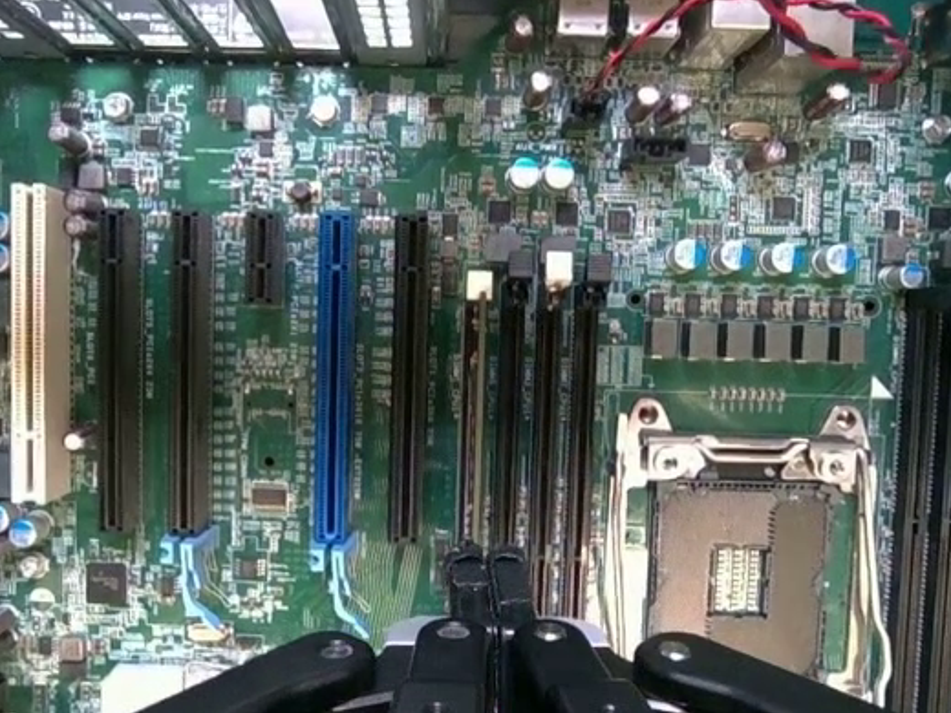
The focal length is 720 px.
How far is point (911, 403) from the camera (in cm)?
19.9
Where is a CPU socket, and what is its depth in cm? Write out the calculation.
Pixel: (739, 554)
Edges: (604, 542), (876, 552)
Span in pixels = √((876 − 604)² + (552 − 542)²) = 272 px
True span ≈ 7.5 cm
Depth = focal length × true span ÷ span in pixels = 720 × 7.5 ÷ 272 = 19.9 cm
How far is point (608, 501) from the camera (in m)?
0.203
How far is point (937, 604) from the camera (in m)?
0.200
